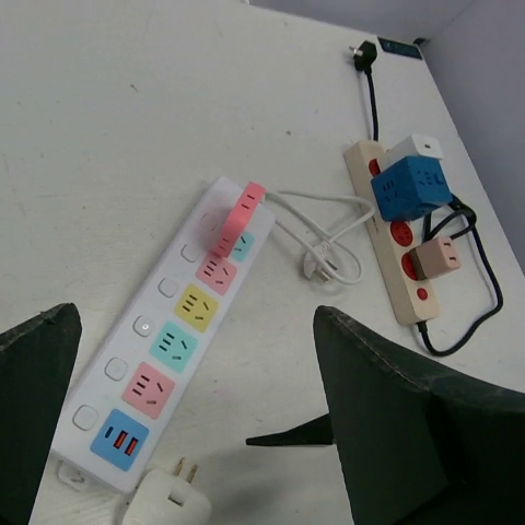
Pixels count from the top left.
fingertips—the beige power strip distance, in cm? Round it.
I'd put it at 44 centimeters.
